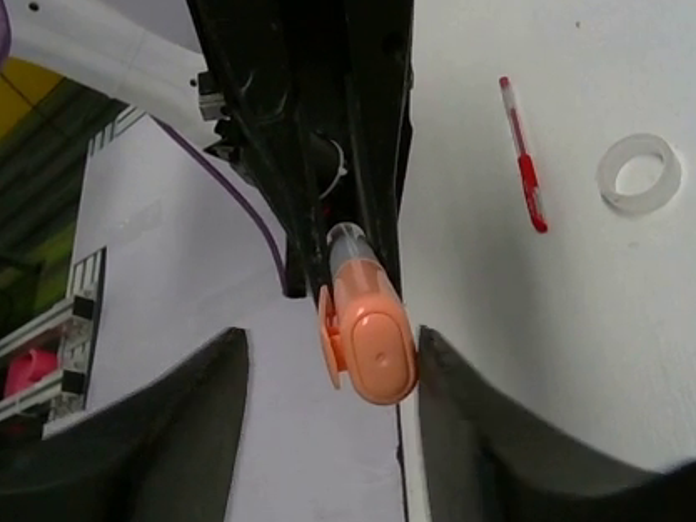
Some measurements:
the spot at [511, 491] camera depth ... 6 cm
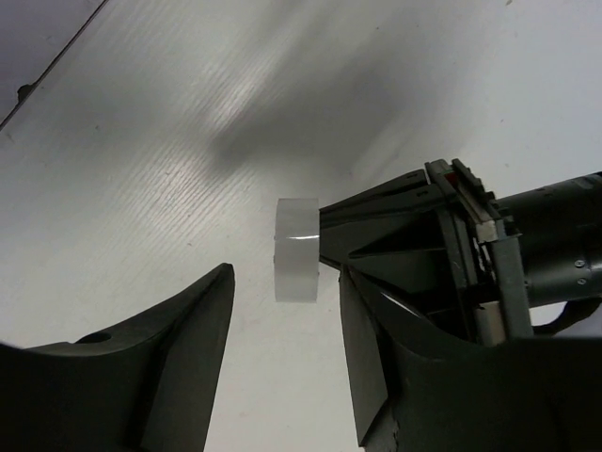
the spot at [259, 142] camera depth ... 27 cm
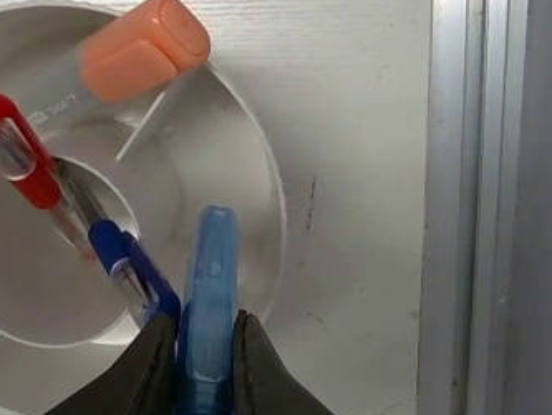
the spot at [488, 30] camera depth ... 32 cm
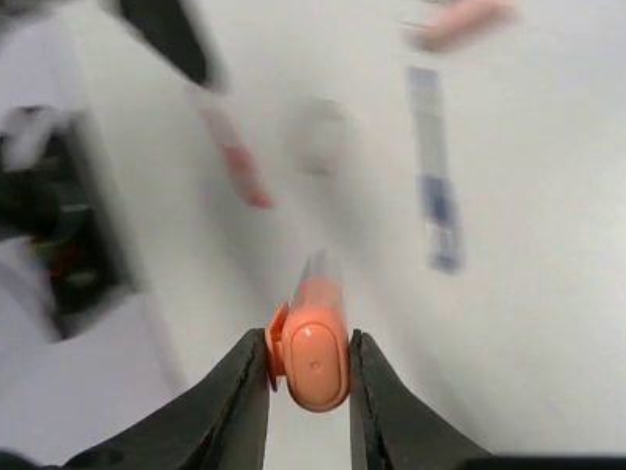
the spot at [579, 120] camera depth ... 39 cm
